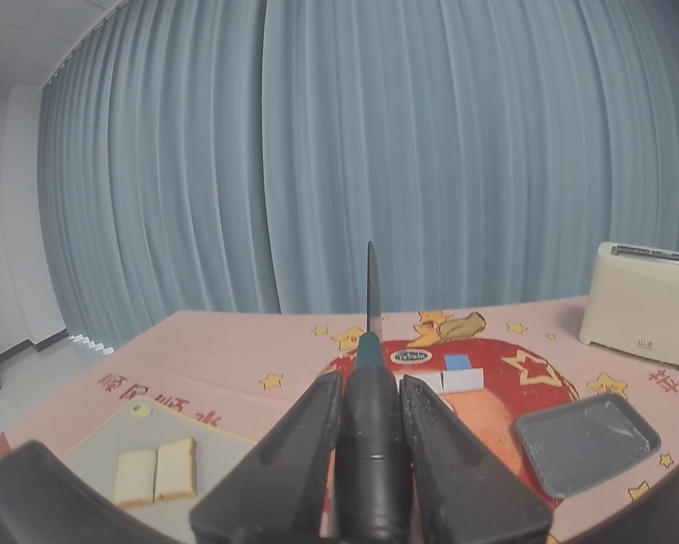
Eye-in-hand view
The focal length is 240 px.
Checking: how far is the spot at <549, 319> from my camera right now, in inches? roughly 15.0 inches
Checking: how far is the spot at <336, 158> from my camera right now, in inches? roughly 37.5 inches
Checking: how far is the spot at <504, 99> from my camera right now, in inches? roughly 26.4 inches
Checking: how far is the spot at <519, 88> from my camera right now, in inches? roughly 25.3 inches
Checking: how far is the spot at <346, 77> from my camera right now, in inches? roughly 32.2 inches
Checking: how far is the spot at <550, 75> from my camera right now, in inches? roughly 22.8 inches
